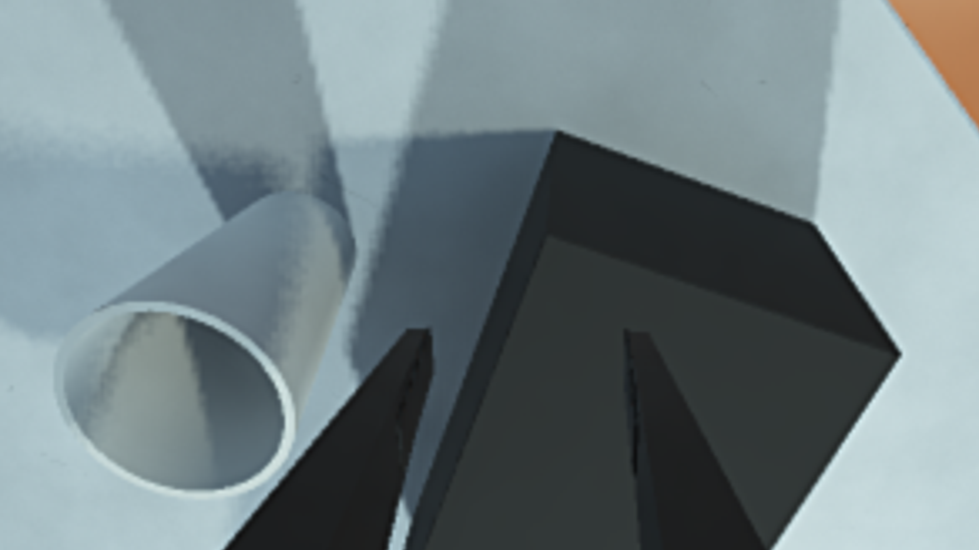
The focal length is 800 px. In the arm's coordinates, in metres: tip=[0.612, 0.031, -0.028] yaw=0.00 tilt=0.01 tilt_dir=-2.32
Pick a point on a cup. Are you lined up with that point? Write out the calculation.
Cup: at (192, 377)
Spot straight below the gripper: (537, 270)
Gap right in the picture ≈ -0.122 m
Gap up in the picture ≈ -0.059 m
Picture right, in the arm's axes = (cos(yaw), sin(yaw)) = (cos(0.00), sin(0.00)) = (1.000, 0.000)
Picture up, in the arm's axes = (-sin(yaw), cos(yaw)) = (0.000, 1.000)
Move = gap right × picture right + gap up × picture up = -0.122 × (1.000, 0.000) + (-0.059) × (0.000, 1.000) = (-0.122, -0.059) m
Target = tip + move = (0.612, 0.031) + (-0.122, -0.059) = (0.490, -0.028) m
Distance to move = √((-0.122)² + (-0.059)²) = 0.136 m
Lined up (within 0.02 m)? 0.136 ≥ 0.02, so no
